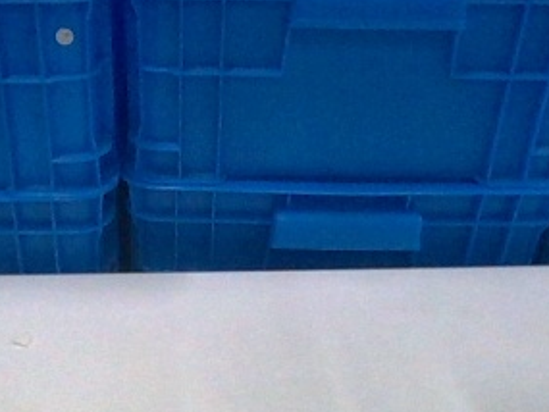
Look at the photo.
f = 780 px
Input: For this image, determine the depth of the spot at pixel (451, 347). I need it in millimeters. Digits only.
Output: 484
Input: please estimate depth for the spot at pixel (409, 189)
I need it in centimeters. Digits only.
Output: 55
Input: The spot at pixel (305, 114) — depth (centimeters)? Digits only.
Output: 53
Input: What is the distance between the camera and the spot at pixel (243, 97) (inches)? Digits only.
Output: 20
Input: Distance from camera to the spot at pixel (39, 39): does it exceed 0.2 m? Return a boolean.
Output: True
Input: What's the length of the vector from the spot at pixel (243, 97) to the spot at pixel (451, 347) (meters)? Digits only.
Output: 0.21
